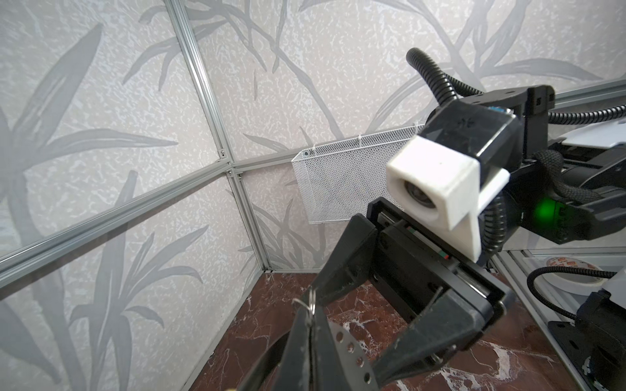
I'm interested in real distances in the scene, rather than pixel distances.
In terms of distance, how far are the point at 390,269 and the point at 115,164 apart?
0.543m

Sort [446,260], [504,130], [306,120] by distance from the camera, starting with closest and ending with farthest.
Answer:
1. [504,130]
2. [446,260]
3. [306,120]

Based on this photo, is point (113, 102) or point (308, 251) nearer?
point (113, 102)

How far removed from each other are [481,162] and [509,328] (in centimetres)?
55.6

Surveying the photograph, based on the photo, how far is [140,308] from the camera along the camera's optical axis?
0.455 m

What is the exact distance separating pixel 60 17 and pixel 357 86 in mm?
589

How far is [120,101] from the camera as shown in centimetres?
46.1

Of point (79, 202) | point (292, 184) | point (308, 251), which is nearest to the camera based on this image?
point (79, 202)

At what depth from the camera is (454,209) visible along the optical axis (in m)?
0.089

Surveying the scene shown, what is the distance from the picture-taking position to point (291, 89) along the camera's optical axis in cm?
61.0

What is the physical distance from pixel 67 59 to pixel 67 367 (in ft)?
1.596

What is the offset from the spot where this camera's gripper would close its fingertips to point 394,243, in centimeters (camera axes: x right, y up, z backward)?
(5.8, 1.9, -5.8)

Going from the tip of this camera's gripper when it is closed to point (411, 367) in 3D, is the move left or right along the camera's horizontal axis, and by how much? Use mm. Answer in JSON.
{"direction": "right", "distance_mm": 62}

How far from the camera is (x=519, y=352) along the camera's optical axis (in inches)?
15.73

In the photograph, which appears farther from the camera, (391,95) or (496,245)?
(391,95)

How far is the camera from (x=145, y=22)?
1.725 ft

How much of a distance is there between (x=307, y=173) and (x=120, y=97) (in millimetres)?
444

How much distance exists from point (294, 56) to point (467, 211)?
60.8cm

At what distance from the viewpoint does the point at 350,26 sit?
0.524 metres

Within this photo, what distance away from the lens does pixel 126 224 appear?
17.72 inches

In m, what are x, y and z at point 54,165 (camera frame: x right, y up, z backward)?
(-0.425, 0.045, -0.360)

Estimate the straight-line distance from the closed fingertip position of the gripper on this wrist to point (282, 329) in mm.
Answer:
547

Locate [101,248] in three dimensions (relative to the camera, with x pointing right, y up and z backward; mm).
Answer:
(-391, -93, -406)

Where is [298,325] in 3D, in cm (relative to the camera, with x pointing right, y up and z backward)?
(-0.5, -4.5, -8.0)

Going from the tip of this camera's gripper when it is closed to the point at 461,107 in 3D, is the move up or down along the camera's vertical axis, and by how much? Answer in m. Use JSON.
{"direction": "up", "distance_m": 0.086}

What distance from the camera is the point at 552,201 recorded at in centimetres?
16.4

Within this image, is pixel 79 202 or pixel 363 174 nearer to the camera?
pixel 79 202
